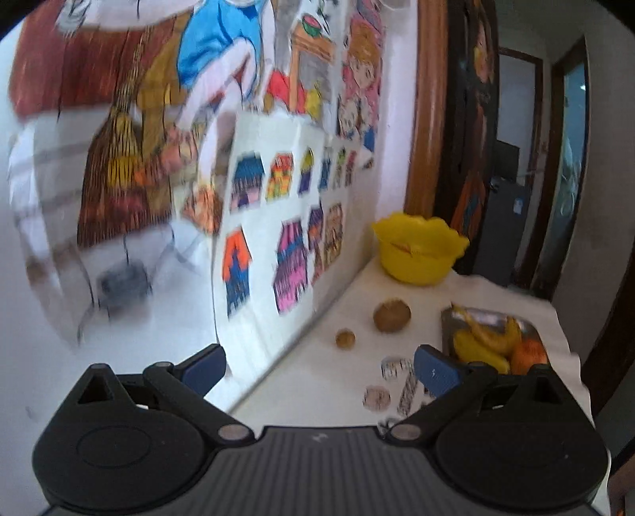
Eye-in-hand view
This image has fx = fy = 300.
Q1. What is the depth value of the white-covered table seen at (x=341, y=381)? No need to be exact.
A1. Roughly 36 cm from the viewpoint.

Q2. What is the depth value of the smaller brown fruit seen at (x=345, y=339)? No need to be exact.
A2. Roughly 42 cm from the viewpoint.

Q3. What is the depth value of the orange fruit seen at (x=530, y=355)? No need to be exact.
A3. Roughly 34 cm from the viewpoint.

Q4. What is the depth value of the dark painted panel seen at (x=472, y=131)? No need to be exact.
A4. Roughly 92 cm from the viewpoint.

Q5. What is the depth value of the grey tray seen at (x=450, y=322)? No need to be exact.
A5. Roughly 50 cm from the viewpoint.

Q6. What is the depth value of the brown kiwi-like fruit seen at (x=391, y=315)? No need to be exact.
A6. Roughly 45 cm from the viewpoint.

